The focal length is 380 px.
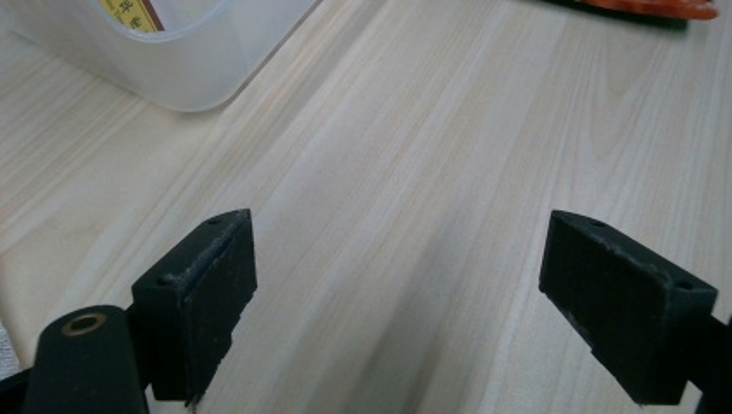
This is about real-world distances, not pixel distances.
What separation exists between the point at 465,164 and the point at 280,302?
0.321 ft

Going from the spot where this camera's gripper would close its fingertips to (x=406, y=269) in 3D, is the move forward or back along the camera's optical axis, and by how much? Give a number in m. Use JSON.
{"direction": "forward", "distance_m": 0.033}

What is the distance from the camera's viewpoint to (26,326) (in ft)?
0.43

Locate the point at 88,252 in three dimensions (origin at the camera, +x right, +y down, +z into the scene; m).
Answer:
(-0.106, 0.017, 0.142)

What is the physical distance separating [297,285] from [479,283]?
0.07 meters

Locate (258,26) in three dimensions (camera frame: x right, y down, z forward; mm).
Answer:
(-45, -76, 157)

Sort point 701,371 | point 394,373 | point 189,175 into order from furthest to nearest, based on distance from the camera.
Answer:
point 189,175
point 394,373
point 701,371

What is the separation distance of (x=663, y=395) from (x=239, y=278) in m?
0.09

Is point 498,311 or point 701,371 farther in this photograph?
point 498,311

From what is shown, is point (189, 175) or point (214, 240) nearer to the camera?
point (214, 240)

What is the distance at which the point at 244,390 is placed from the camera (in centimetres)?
12.6

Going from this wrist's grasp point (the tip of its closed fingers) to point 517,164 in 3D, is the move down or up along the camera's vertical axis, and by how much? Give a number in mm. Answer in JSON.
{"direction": "up", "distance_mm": 27}

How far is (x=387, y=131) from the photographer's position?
6.80 inches

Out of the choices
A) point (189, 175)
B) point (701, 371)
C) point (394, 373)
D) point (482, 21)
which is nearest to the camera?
point (701, 371)

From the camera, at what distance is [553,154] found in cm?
17.3

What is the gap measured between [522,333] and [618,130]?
11.5cm

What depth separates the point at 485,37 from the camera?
202 mm

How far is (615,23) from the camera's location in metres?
0.21

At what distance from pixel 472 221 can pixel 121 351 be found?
0.428ft

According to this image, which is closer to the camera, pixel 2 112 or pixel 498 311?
pixel 498 311

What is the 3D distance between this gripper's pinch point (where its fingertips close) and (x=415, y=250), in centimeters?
3.9

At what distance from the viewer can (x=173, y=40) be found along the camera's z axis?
0.12m

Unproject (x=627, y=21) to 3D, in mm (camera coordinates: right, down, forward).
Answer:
(151, -107, 214)

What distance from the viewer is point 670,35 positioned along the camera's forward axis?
21.2cm

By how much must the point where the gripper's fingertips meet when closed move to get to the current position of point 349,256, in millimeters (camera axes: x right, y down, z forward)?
(-16, 12, 34)

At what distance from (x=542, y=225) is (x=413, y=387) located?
0.09m

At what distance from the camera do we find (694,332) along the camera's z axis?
0.205 ft
